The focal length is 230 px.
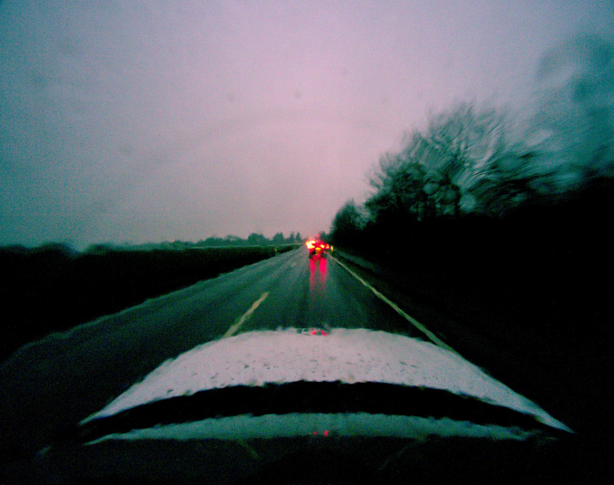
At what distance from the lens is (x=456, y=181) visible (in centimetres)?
1806

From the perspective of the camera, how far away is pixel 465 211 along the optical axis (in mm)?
14350

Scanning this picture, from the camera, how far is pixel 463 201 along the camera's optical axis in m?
16.1

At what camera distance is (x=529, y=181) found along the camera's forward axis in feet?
40.8

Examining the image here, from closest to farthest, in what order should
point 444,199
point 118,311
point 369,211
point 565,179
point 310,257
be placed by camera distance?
1. point 118,311
2. point 565,179
3. point 444,199
4. point 369,211
5. point 310,257

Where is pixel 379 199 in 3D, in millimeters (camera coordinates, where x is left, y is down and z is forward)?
(-5550, -3370, 18738)

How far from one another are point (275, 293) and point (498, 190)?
1368 centimetres

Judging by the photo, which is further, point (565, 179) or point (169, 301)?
point (565, 179)

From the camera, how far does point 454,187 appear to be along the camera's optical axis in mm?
17977

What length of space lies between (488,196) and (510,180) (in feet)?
5.09

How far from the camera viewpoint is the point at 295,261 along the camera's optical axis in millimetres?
18299

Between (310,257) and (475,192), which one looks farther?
(310,257)

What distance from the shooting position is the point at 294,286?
7.88 meters

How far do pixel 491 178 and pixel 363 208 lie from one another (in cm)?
871

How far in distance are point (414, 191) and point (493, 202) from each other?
16.5 feet

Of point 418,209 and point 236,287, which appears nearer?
point 236,287

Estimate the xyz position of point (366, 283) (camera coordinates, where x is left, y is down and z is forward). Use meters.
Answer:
(-2.01, 1.52, 8.34)

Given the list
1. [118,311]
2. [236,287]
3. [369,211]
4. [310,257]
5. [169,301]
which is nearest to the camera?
[118,311]

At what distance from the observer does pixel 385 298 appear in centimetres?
618

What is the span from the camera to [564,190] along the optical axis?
8.49 metres

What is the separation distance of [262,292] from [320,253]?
17.8 meters

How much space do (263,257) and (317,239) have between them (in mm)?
7074

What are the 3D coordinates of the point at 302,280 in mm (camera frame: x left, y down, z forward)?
(349, 1581, 9250)
